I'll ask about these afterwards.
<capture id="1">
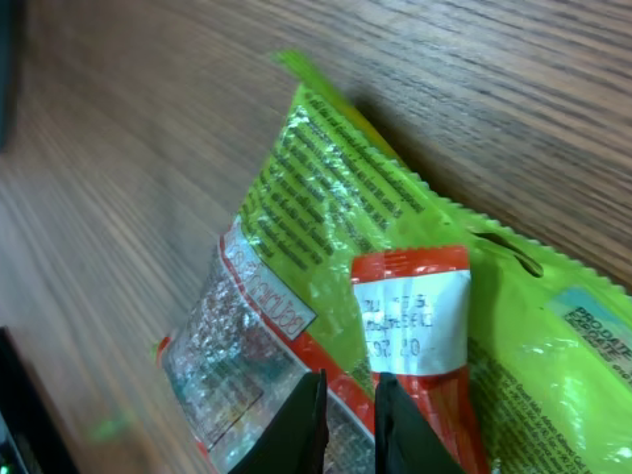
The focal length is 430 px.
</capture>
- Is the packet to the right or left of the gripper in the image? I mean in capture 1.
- Right
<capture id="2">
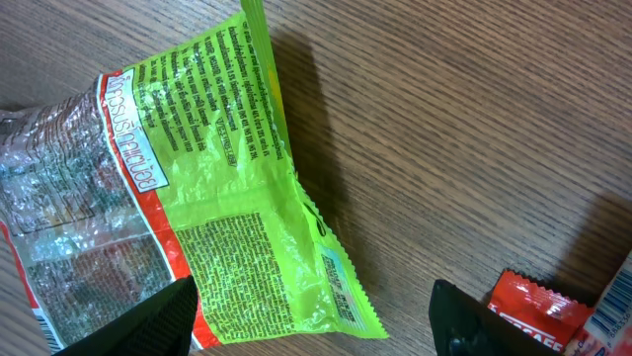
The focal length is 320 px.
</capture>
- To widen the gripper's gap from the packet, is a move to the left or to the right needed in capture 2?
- Right
